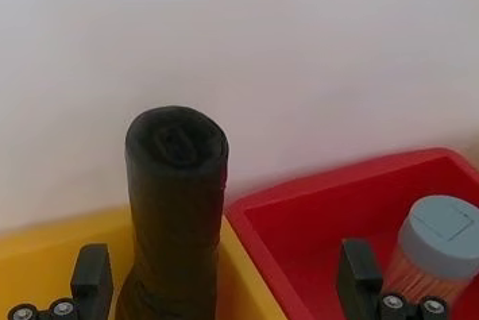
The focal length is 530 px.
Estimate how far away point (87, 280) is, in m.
0.163
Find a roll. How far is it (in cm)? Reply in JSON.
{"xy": [172, 236], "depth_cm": 23.1}
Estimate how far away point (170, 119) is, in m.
0.229
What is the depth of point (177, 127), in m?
0.227
